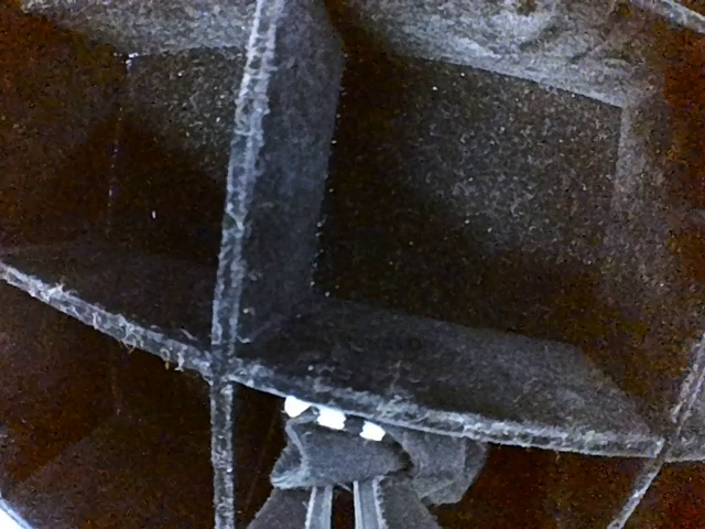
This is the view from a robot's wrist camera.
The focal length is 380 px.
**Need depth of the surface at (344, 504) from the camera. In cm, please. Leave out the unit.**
10.8

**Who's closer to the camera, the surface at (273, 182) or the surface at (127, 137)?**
surface at (273, 182)

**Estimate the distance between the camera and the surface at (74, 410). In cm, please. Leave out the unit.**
11.3

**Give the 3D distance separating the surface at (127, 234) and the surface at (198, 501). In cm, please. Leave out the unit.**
9.9

